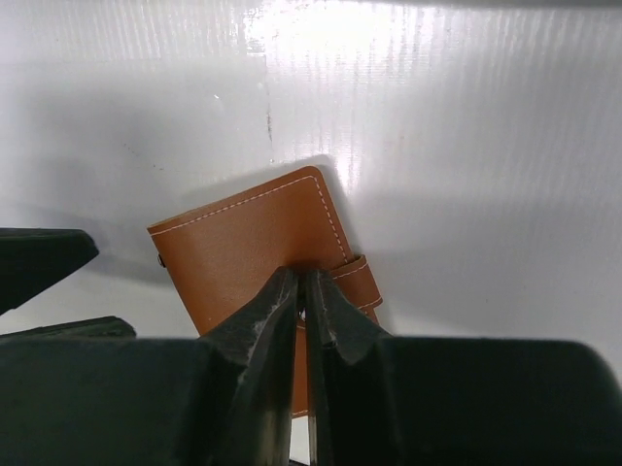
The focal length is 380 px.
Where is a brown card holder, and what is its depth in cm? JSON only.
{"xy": [221, 248], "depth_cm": 15.3}
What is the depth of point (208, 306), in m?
0.162
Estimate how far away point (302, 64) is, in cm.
14.0
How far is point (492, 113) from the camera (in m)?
0.128
